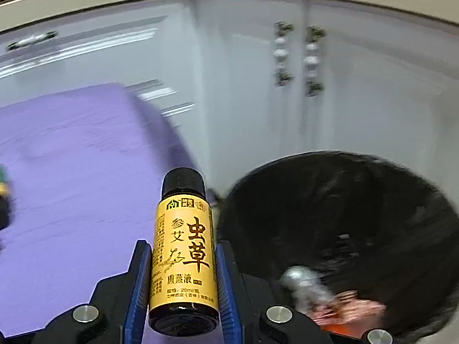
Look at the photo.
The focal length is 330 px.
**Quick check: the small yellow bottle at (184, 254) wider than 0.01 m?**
yep

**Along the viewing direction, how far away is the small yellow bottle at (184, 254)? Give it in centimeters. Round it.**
It's 11 cm away.

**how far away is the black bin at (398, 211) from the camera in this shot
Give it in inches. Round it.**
The black bin at (398, 211) sits about 14 in away.

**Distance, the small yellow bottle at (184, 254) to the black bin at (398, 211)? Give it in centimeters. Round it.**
I get 36 cm.

